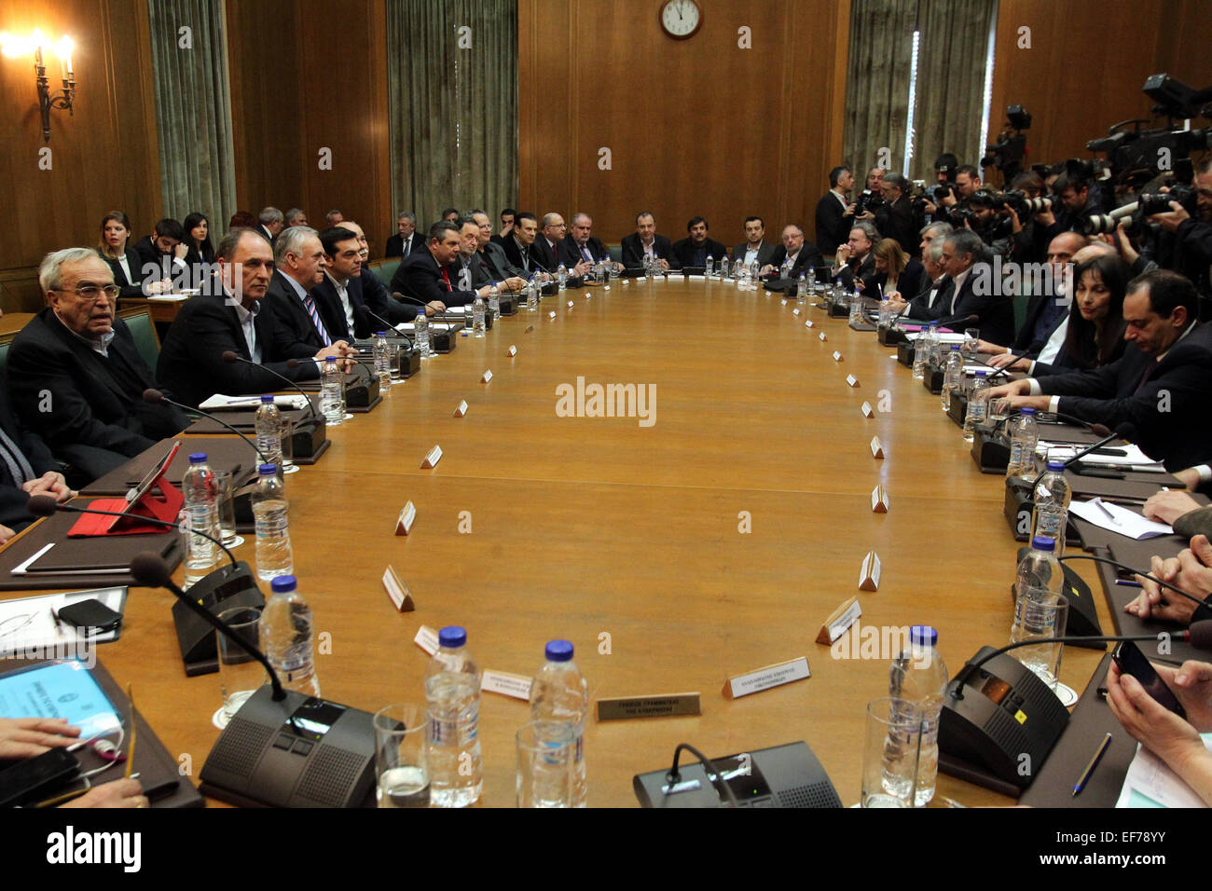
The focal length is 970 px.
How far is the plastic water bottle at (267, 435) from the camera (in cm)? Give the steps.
Edges: (262, 396), (281, 475)
Physical size ≈ 21.6 cm
Size in the image = √((281 - 262)² + (475 - 396)²) = 81 px
Depth = focal length · physical size / size in the image = 970 · 21.6 / 81 = 258.7 cm
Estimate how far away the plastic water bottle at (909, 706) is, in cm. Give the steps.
Edges: (918, 625), (918, 806)
Physical size ≈ 24.1 cm
Size in the image = 806 - 625 = 181 px
Depth = focal length · physical size / size in the image = 970 · 24.1 / 181 = 129.2 cm
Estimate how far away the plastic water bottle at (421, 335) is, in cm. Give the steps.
Edges: (420, 312), (424, 358)
Physical size ≈ 19.4 cm
Size in the image = √((424 - 420)² + (358 - 312)²) = 46 px
Depth = focal length · physical size / size in the image = 970 · 19.4 / 46 = 409.1 cm
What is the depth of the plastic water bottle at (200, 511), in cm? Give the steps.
Edges: (193, 453), (203, 576)
Physical size ≈ 24.4 cm
Size in the image = √((203 - 193)² + (576 - 453)²) = 123 px
Depth = focal length · physical size / size in the image = 970 · 24.4 / 123 = 192.4 cm
